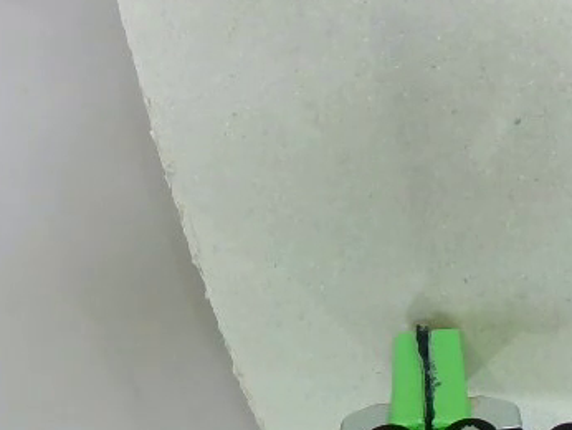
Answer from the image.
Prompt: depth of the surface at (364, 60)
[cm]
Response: 12.7 centimeters

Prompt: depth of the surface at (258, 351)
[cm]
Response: 16.8 centimeters

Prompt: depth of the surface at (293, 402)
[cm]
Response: 17.1 centimeters

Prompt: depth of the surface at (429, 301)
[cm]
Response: 14.5 centimeters

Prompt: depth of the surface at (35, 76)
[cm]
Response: 24.9 centimeters

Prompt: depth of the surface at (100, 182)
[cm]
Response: 26.2 centimeters

